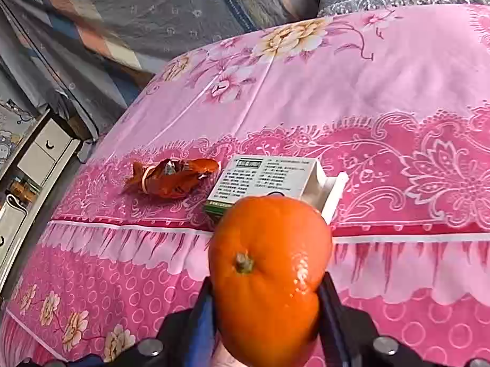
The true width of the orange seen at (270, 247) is 1.4 in.
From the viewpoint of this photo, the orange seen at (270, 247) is 4.0 in away.
